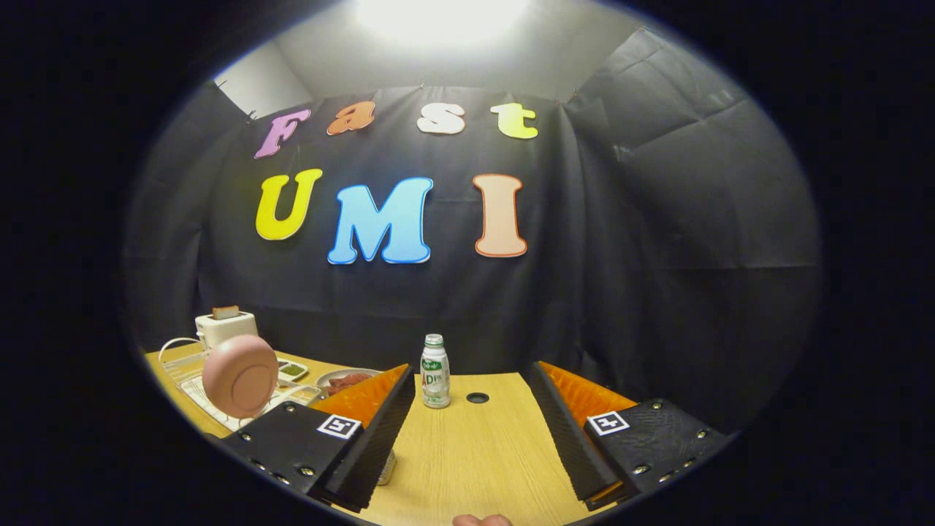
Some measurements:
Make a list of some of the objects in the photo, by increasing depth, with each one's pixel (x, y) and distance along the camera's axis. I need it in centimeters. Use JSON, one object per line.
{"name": "white green bottle", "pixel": [434, 365], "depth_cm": 42.6}
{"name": "blue letter", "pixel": [401, 214], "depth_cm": 65.7}
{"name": "orange letter", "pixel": [358, 115], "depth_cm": 68.1}
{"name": "orange letter", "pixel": [500, 237], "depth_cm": 68.9}
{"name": "yellow letter", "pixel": [510, 116], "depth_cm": 76.7}

